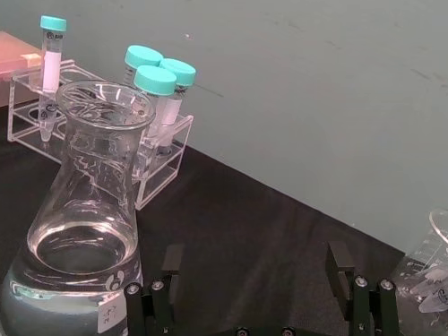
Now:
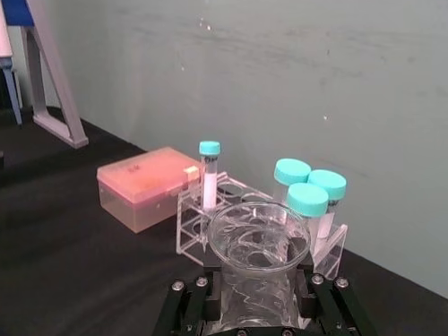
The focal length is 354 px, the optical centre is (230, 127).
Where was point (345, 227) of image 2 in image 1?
[191, 117]
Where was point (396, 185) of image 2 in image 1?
[243, 105]
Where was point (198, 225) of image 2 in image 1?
[36, 110]
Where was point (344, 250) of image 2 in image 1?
[189, 145]
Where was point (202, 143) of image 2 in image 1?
[43, 17]
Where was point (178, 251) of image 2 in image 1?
[10, 139]
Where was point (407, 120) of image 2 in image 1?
[260, 45]
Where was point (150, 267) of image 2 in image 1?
out of view
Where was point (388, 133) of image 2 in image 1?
[242, 57]
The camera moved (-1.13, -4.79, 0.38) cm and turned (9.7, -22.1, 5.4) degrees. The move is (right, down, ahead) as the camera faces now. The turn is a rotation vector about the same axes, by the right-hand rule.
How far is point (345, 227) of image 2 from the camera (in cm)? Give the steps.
Same point in image 1: (191, 117)
Lens distortion: small
Without the rotation = (191, 117) rotated by (-9.7, 22.1, -5.4) degrees = (333, 176)
Shift in y = 176 - 227 = -51 px
Pixels from centre = 176 - 127 = 49 px
Depth = (focal length * move down - pixels from centre * move ahead) / shift = (354 * (-4.79) - 49 * 0.38) / (-51) = (-1695.66 - 18.62) / (-51) = -1714.28 / (-51) = 33.6 cm
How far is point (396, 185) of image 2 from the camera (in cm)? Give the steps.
Same point in image 1: (243, 105)
Lens distortion: small
Without the rotation = (243, 105) rotated by (-9.7, 22.1, -5.4) degrees = (390, 158)
Shift in y = 158 - 185 = -27 px
Pixels from centre = 158 - 127 = 31 px
Depth = (focal length * move down - pixels from centre * move ahead) / shift = (354 * (-4.79) - 31 * 0.38) / (-27) = (-1695.66 - 11.78) / (-27) = -1707.44 / (-27) = 63.2 cm
